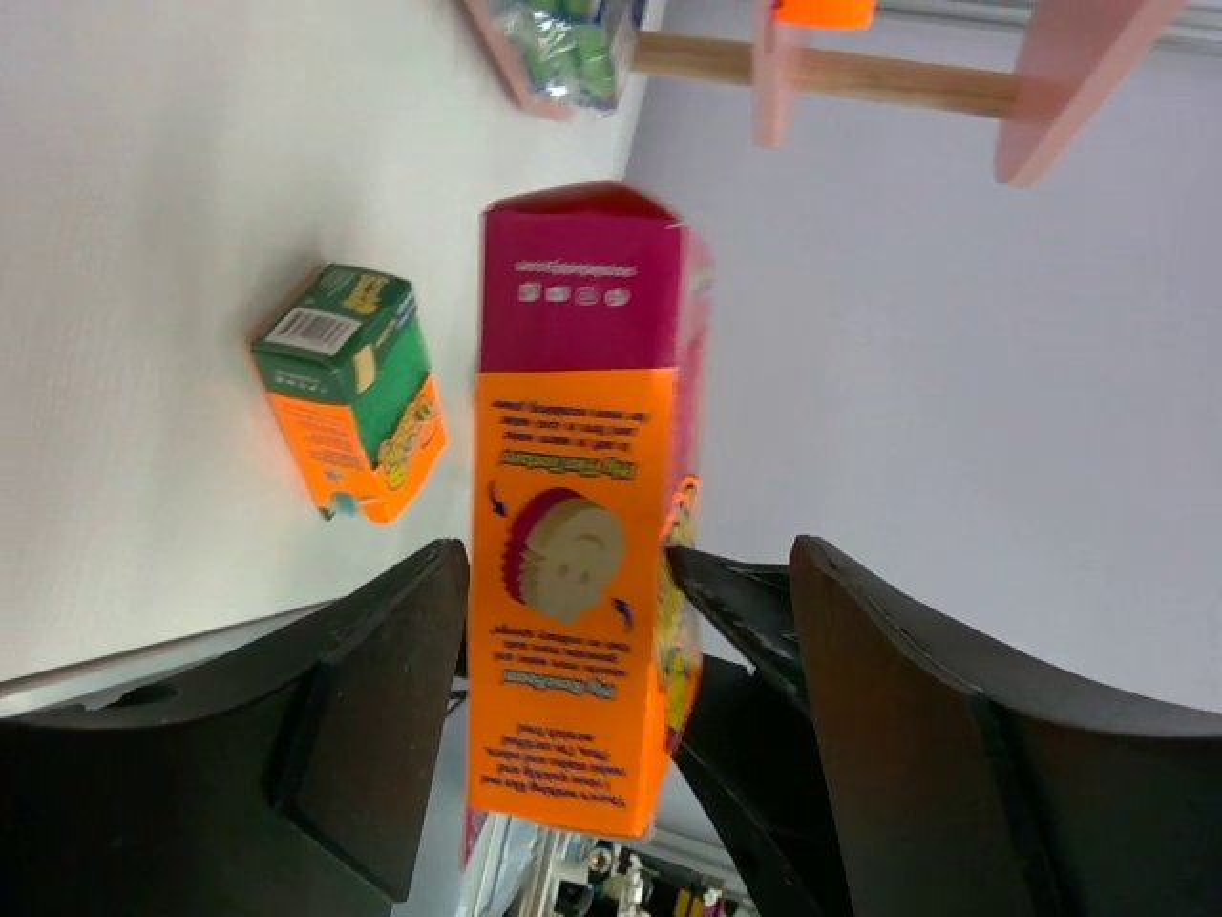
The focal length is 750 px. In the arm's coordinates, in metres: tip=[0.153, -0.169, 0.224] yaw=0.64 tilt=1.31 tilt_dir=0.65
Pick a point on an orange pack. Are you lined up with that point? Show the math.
Orange pack: at (583, 639)
Going straight down, the gripper lands at: (623, 555)
Offset right in the image ≈ -0.013 m
Offset up in the image ≈ -0.014 m
Image right, in the arm's axes = (cos(yaw), sin(yaw)) = (cos(0.64), sin(0.64)) = (0.802, 0.597)
Image up, in the arm's axes = (-sin(yaw), cos(yaw)) = (-0.597, 0.802)
Move = offset right * image right + offset up * image up = -0.013 * (0.802, 0.597) + (-0.014) * (-0.597, 0.802) = (-0.002, -0.019) m
New position = tip + move = (0.153, -0.169) + (-0.002, -0.019) = (0.151, -0.188) m
Length of the move = sqrt((-0.002)^2 + (-0.019)^2) = 0.019 m
Lined up (within 0.02 m)? 0.019 < 0.02, so yes
